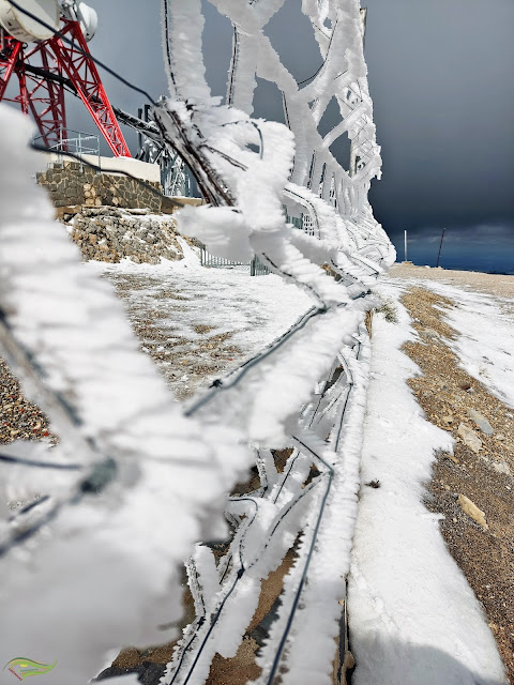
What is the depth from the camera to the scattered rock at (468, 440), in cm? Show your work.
Edge pixels: (457, 428), (482, 448)
Physical size across the view: about 26.9 cm
Size in the image = sqrt((482 - 457)^2 + (448 - 428)^2) = 32 px
Focal length: about 360 px
Distance from the camera = focal length * physical size / size in the image = 360 * 26.9 / 32 = 302.6 cm
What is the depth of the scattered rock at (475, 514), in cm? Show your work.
Edge pixels: (458, 497), (488, 526)
Physical size across the view: about 25.5 cm
Size in the image = sqrt((488 - 458)^2 + (526 - 497)^2) = 42 px
Distance from the camera = focal length * physical size / size in the image = 360 * 25.5 / 42 = 218.6 cm
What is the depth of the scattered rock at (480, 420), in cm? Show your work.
Edge pixels: (469, 408), (492, 435)
Physical size across the view: about 33.6 cm
Size in the image = sqrt((492 - 469)^2 + (435 - 408)^2) = 35 px
Distance from the camera = focal length * physical size / size in the image = 360 * 33.6 / 35 = 345.6 cm
